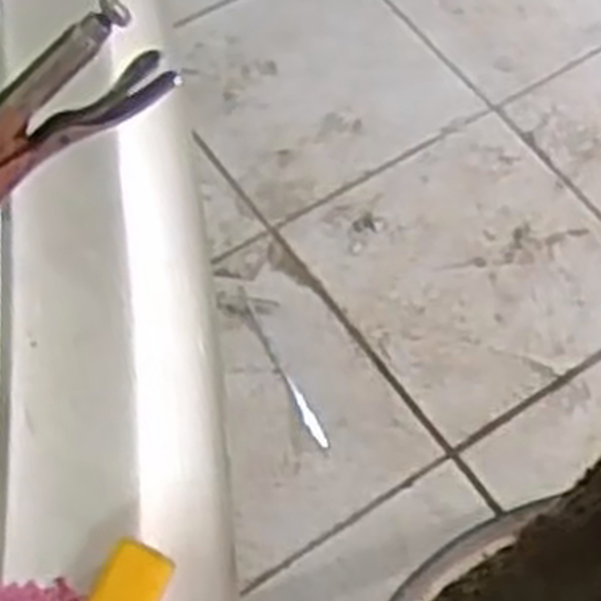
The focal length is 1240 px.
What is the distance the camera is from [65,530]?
0.464 metres

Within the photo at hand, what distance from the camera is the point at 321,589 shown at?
114.4 cm

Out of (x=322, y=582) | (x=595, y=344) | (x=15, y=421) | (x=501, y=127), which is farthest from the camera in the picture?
(x=501, y=127)

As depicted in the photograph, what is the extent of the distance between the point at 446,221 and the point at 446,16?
33.6cm

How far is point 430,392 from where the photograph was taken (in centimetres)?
125.1

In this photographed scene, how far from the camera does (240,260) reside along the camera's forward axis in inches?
52.78

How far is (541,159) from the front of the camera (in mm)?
1429

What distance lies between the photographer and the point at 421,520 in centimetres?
117.8

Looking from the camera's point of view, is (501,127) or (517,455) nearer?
(517,455)

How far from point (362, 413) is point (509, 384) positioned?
15.2 centimetres

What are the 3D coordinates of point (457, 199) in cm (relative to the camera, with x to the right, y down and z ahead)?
(17.6, -11.4, 138.9)

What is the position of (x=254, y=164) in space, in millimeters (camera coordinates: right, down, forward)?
(-53, -156, 1412)

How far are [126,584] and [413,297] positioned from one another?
0.892m

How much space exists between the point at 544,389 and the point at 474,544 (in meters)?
0.193

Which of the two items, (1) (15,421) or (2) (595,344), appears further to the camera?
(2) (595,344)

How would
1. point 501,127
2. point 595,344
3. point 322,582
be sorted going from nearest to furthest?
point 322,582 < point 595,344 < point 501,127

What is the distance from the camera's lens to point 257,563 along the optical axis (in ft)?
3.800

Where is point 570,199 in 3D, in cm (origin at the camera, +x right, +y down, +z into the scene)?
(30.3, -11.4, 139.6)

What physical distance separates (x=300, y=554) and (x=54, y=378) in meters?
0.706

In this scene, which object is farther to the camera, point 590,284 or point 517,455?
point 590,284

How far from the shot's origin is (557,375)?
1.270 m

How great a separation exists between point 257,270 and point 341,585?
35.6cm

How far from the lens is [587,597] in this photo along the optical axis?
0.942ft
